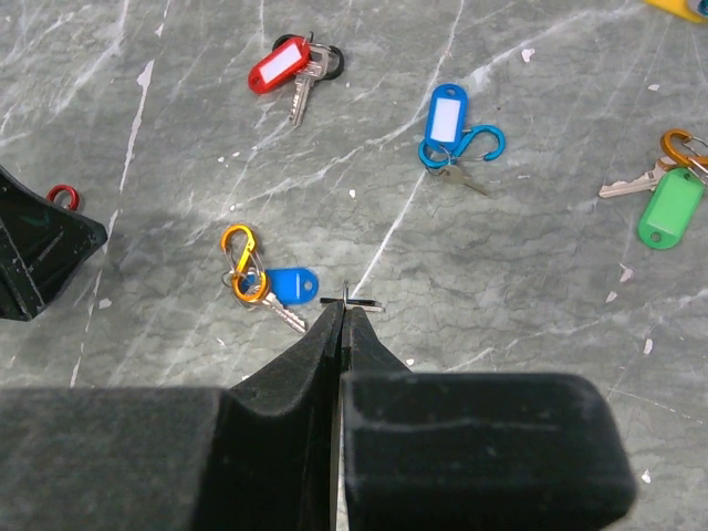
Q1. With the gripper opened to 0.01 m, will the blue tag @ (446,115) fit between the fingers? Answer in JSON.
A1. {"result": false}

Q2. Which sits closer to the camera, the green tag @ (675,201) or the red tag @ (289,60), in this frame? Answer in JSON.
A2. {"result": "green tag"}

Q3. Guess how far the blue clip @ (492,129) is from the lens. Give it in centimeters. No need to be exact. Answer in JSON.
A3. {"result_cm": 26}

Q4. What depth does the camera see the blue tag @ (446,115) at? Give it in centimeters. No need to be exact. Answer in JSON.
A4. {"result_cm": 26}

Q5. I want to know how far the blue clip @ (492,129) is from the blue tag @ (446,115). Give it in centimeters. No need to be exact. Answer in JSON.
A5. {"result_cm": 3}

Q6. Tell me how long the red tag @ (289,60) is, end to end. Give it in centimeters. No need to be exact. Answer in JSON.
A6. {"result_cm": 5}

